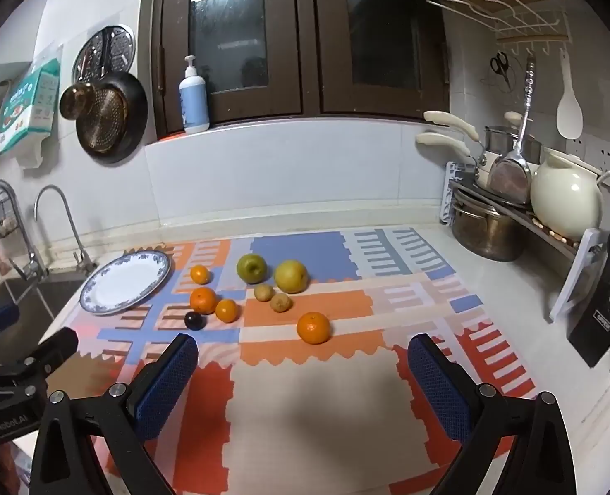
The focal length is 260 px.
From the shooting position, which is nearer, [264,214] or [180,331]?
[180,331]

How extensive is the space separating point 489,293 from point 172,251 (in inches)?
25.07

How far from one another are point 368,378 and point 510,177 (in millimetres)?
438

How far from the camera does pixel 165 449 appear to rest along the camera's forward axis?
0.525 ft

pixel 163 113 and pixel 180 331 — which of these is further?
pixel 163 113

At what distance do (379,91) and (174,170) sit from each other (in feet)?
1.68

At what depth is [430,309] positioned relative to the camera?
0.33m

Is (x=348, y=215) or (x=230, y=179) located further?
(x=348, y=215)

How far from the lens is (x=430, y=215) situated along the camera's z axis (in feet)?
1.93

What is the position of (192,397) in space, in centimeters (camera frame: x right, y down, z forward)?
(-12.2, 16.0, 22.1)

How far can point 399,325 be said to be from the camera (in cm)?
30.9

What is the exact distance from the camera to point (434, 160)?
0.54 metres

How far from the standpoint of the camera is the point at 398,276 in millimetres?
406

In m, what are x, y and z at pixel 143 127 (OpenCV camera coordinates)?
(-0.350, -0.269, 0.431)

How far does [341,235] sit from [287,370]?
0.34 m

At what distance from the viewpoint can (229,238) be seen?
55.8 cm

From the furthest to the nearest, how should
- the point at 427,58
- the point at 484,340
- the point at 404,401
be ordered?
the point at 427,58 > the point at 484,340 > the point at 404,401

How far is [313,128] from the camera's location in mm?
490

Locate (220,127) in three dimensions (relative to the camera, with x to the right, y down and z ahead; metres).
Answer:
(-0.186, -0.270, 0.502)

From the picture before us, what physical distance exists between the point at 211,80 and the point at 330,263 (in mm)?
500

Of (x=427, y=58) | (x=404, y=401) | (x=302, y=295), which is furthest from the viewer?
(x=427, y=58)

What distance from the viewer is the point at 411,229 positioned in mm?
551

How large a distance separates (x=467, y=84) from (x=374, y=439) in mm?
729
